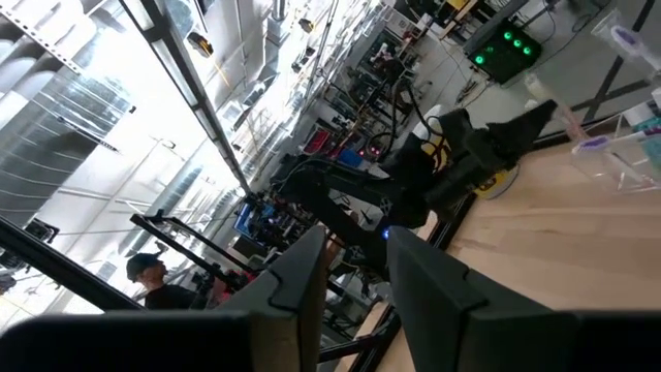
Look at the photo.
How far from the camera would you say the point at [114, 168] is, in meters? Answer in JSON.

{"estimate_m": 3.84}

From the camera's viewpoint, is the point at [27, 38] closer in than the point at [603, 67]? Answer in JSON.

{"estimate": true}

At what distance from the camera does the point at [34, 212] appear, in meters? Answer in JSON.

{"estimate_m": 2.44}

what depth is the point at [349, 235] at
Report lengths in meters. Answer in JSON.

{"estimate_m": 0.71}

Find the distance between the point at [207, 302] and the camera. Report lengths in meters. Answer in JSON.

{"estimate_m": 2.10}

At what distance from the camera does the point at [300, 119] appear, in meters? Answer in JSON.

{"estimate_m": 5.41}

